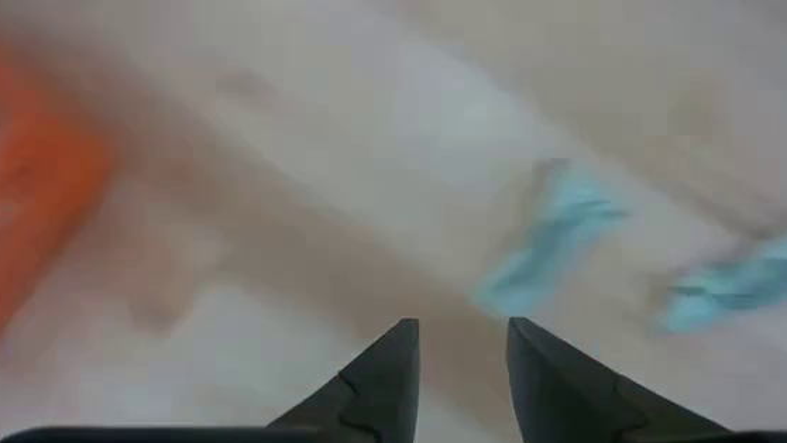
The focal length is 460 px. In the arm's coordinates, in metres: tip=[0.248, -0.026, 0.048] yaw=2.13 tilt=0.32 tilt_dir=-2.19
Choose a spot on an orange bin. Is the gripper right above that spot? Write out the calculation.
Orange bin: pixel (38, 153)
Where the gripper would land: (469, 296)
Offset right in the picture ≈ -0.129 m
Offset up in the picture ≈ 0.049 m
Picture right, in the arm's axes = (cos(yaw), sin(yaw)) = (cos(2.13), sin(2.13)) = (-0.531, 0.848)
Picture up, in the arm's axes = (-sin(yaw), cos(yaw)) = (-0.848, -0.531)
Move = offset right × picture right + offset up × picture up = -0.129 × (-0.531, 0.848) + 0.049 × (-0.848, -0.531) = (0.027, -0.135) m
New position = tip + move = (0.248, -0.026) + (0.027, -0.135) = (0.275, -0.161) m
Distance to move = √(0.027² + (-0.135)²) = 0.138 m
Lined up (within 0.02 m)? 0.138 ≥ 0.02, so no
